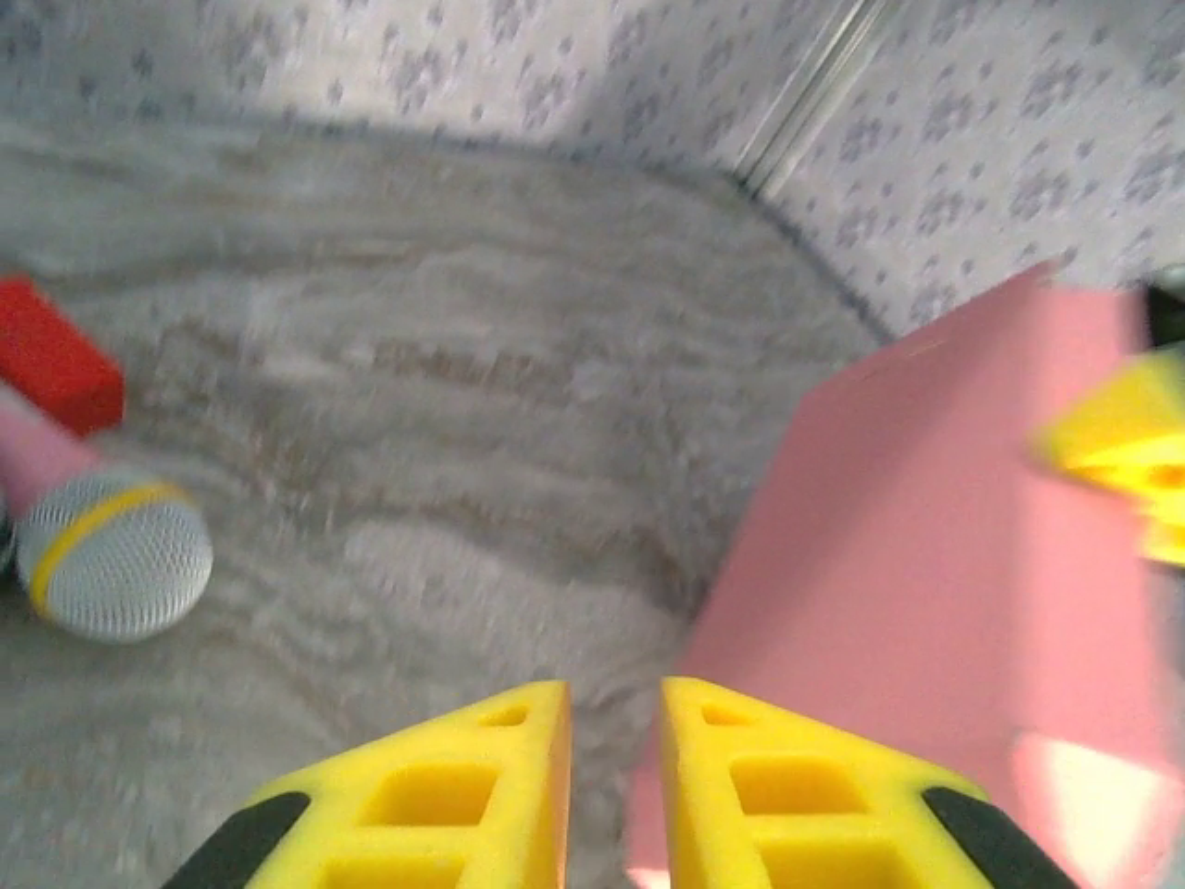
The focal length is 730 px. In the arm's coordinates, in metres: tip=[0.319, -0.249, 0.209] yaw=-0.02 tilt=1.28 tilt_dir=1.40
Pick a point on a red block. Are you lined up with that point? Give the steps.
Red block: pixel (56, 354)
Spot straight below the gripper: below the picture
Error right in the picture: about -0.153 m
Error up in the picture: about 0.171 m
Picture right, in the arm's axes = (cos(yaw), sin(yaw)) = (cos(-0.02), sin(-0.02)) = (1.000, -0.020)
Picture up, in the arm's axes = (-sin(yaw), cos(yaw)) = (0.020, 1.000)
Move = error right * picture right + error up * picture up = -0.153 * (1.000, -0.020) + 0.171 * (0.020, 1.000) = (-0.150, 0.174) m
New position = tip + move = (0.319, -0.249) + (-0.150, 0.174) = (0.169, -0.075) m
Distance to move = sqrt((-0.150)^2 + 0.174^2) = 0.230 m
Lined up (within 0.02 m)? 0.230 >= 0.02, so no
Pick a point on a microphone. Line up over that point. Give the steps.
Microphone: pixel (112, 558)
Spot straight below the gripper: below the picture
Error right in the picture: about -0.098 m
Error up in the picture: about 0.089 m
Picture right, in the arm's axes = (cos(yaw), sin(yaw)) = (cos(-0.02), sin(-0.02)) = (1.000, -0.020)
Picture up, in the arm's axes = (-sin(yaw), cos(yaw)) = (0.020, 1.000)
Move = error right * picture right + error up * picture up = -0.098 * (1.000, -0.020) + 0.089 * (0.020, 1.000) = (-0.096, 0.091) m
New position = tip + move = (0.319, -0.249) + (-0.096, 0.091) = (0.223, -0.158) m
Distance to move = sqrt((-0.096)^2 + 0.091^2) = 0.132 m
Lined up before moving (within 0.02 m)? 0.132 >= 0.02, so no
